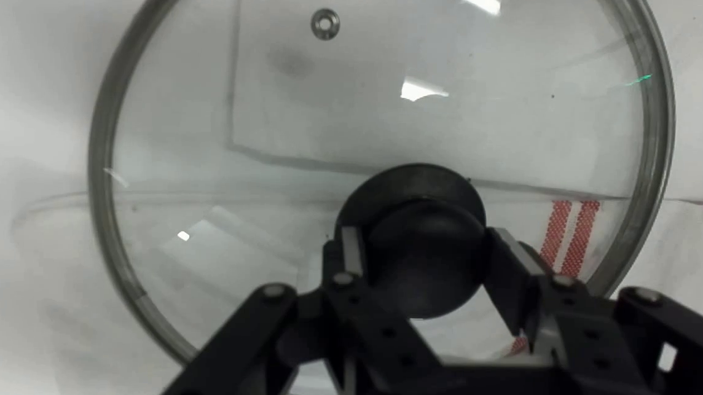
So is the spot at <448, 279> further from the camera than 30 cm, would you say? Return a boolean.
false

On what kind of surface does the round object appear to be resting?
A pale, whitish surface

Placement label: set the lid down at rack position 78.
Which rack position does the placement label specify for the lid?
The label specifies rack position 78.

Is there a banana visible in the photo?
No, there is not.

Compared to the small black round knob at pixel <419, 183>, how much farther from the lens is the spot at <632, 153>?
6 cm

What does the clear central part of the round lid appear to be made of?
Transparent glass

